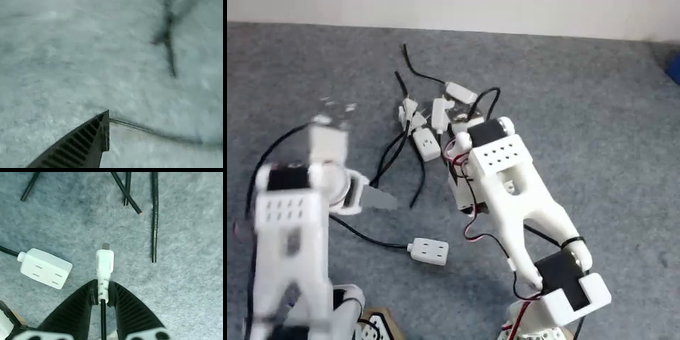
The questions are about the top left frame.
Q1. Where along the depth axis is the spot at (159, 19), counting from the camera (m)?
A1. 0.198 metres

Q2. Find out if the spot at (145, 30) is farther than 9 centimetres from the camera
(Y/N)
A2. Y

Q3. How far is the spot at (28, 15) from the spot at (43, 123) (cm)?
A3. 9.3 centimetres

